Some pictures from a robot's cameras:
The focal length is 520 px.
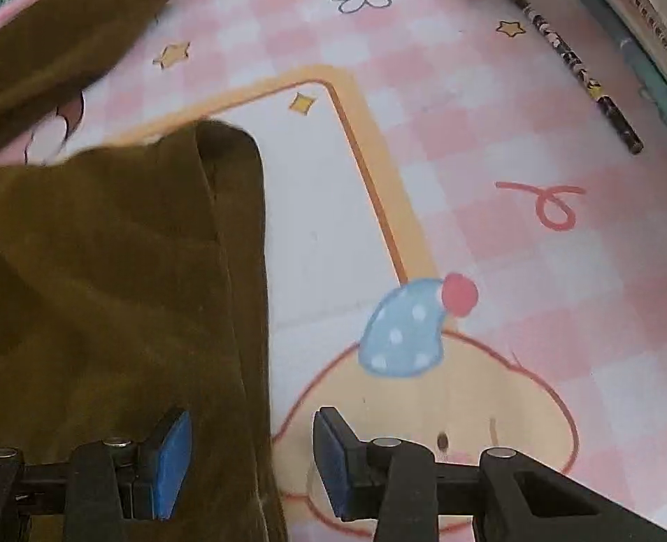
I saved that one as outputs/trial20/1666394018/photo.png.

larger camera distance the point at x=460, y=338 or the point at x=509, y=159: The point at x=509, y=159
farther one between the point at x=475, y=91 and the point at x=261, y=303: The point at x=475, y=91
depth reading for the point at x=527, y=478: 83 mm
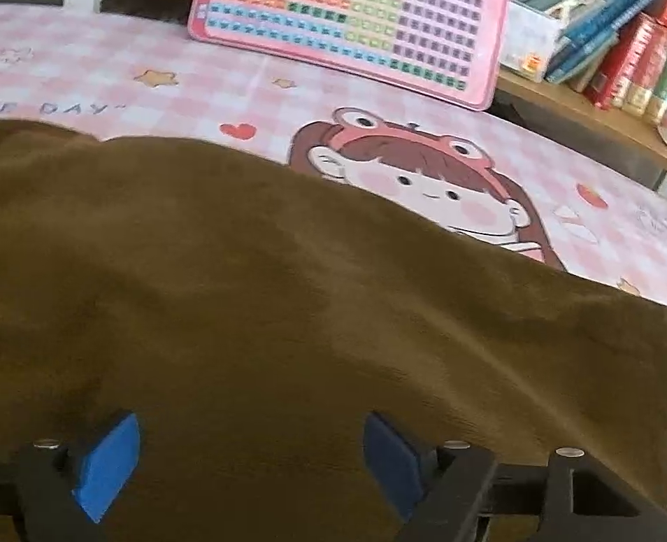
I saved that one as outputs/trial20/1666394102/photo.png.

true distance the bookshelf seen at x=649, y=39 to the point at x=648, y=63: 36 mm
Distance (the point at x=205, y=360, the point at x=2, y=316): 75 mm
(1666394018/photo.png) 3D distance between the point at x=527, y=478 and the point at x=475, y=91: 199 mm
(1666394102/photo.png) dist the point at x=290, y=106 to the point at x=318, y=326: 263 mm
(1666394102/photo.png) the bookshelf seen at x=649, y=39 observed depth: 570 mm
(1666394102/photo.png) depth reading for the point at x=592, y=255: 373 mm
